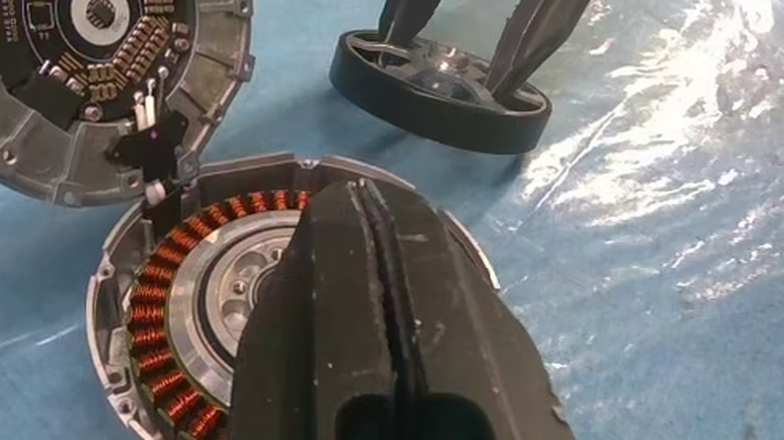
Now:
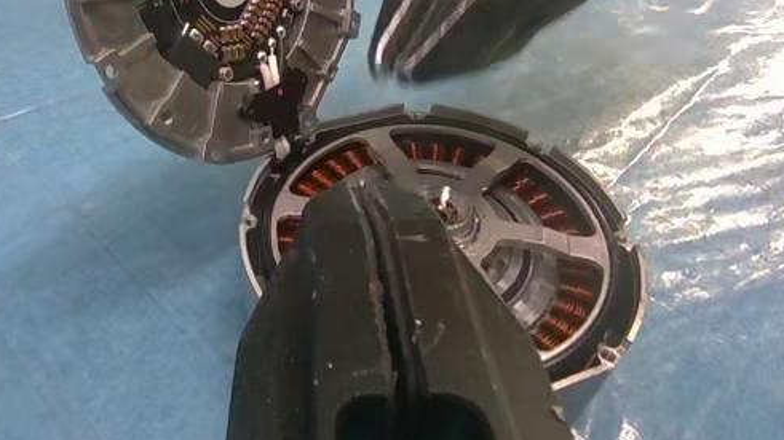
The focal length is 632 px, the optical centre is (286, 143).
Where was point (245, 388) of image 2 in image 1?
on the gripper
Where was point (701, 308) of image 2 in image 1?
[595, 372]
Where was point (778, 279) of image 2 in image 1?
[667, 336]
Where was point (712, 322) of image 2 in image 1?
[605, 387]
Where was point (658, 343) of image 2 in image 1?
hidden
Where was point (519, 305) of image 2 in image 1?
hidden
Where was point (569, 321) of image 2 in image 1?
hidden
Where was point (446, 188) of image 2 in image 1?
hidden
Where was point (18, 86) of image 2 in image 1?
out of view
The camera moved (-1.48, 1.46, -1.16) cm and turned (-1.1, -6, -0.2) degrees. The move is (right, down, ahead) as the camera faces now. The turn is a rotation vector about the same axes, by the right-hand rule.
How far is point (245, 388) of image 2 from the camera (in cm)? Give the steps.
In image 1: it moves with the camera, so can't triangulate
Estimated depth ≈ 6.4 cm
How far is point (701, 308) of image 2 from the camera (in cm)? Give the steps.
In image 1: (595, 372)
Lens distortion: small
Corrected for the turn = (595, 372) rotated by (1.1, 6, 0.2) degrees = (678, 373)
Disparity in y = 373 − 308 = 65 px
Pixels from centre = 373 − 143 = 230 px
Depth = (focal length × move down − pixels from centre × move ahead) ÷ disparity = (632 × 1.46 − 230 × (-1.16)) ÷ 65 = (922.72 − (-266.8)) ÷ 65 = 1189.52 ÷ 65 = 18.3 cm
